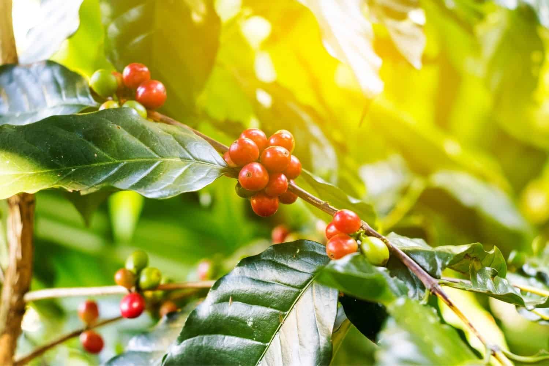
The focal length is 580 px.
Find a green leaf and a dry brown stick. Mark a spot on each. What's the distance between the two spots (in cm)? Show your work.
Green leaf: pixel (360, 279), depth ≈ 21.8 cm
Dry brown stick: pixel (104, 291), depth ≈ 33.8 cm
Difference across the image ≈ 13.4 cm
Depth difference = 33.8 - 21.8 = 12.0 cm
Straight-line distance = √(difference across the image² + depth difference²) = √(13.4² + 12.0²) = 18.0 cm
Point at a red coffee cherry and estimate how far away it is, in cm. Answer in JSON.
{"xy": [341, 246], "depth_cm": 25.1}
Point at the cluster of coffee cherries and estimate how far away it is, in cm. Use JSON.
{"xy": [264, 169], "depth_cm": 26.5}
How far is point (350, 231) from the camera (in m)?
0.257
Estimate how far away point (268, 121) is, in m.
0.408
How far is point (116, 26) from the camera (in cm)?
33.1
